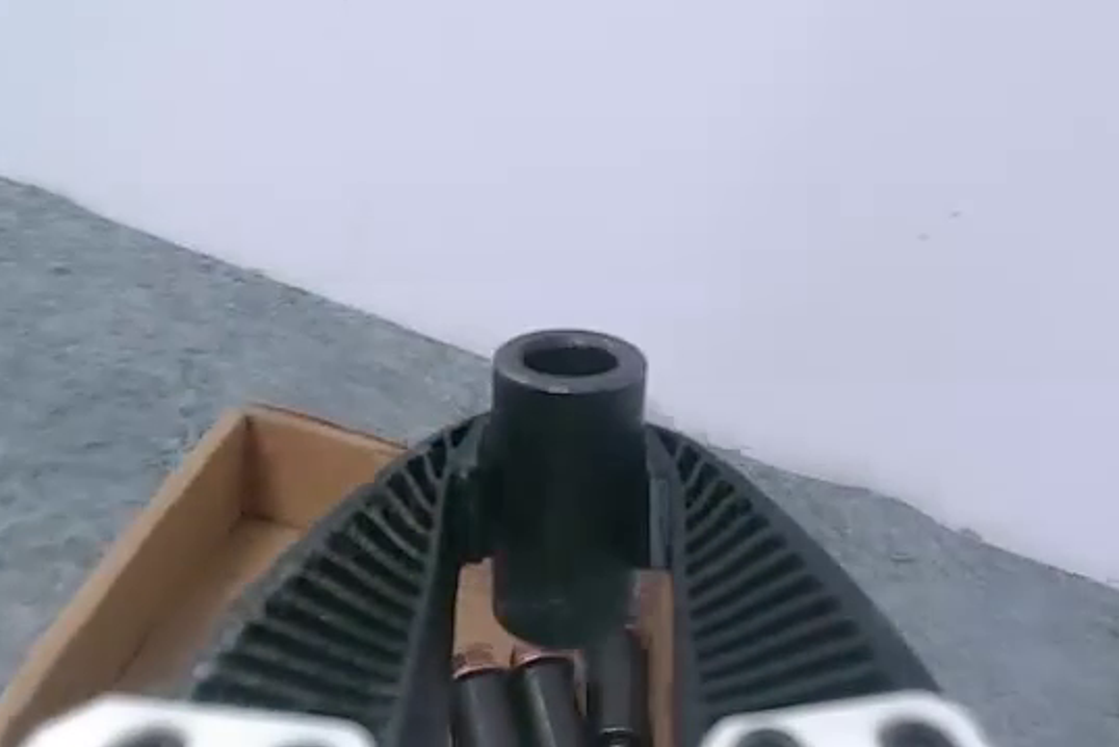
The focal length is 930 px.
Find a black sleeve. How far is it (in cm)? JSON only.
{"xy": [568, 398], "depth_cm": 10.7}
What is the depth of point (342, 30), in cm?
39.4
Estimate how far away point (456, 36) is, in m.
0.39
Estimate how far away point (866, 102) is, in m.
0.38
